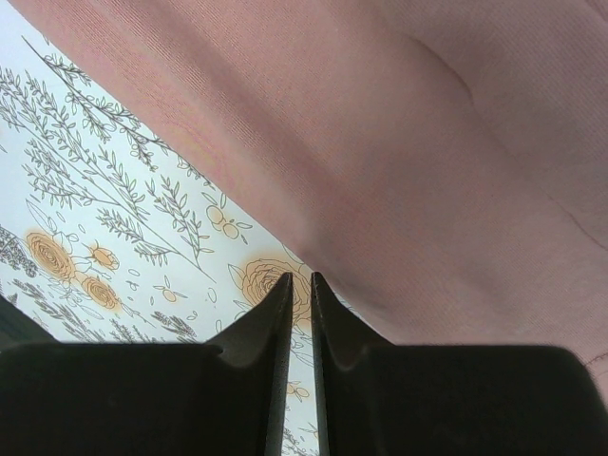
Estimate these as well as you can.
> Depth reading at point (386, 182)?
133mm
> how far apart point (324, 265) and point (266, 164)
50mm
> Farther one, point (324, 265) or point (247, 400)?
Point (324, 265)
